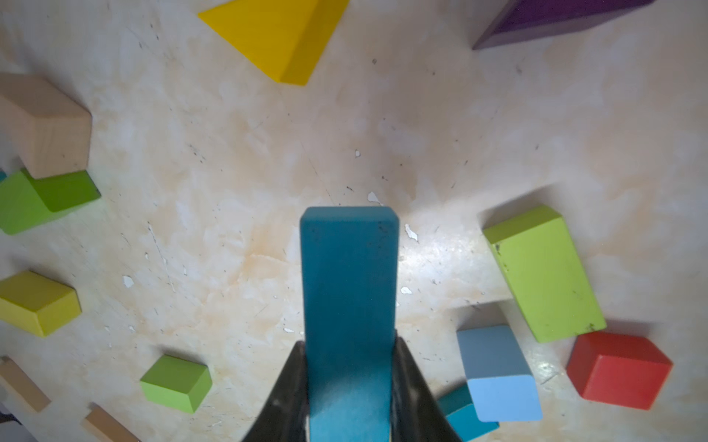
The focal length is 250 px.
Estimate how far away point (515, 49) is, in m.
0.103
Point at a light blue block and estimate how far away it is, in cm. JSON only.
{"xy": [498, 370], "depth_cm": 12.5}
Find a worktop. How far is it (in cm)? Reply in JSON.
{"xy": [268, 172], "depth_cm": 14.7}
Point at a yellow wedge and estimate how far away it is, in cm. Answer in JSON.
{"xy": [276, 39], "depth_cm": 9.5}
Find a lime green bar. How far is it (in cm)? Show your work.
Location: (544, 276)
Edge pixels: (518, 214), (572, 336)
Apparent span = sqrt((572 - 518)^2 + (336 - 214)^2) = 133 px
Physical span: about 6.3 cm
Depth = focal length * physical span / apparent span = 250 * 6.3 / 133 = 11.8 cm
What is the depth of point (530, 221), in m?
0.115
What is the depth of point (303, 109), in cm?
13.0
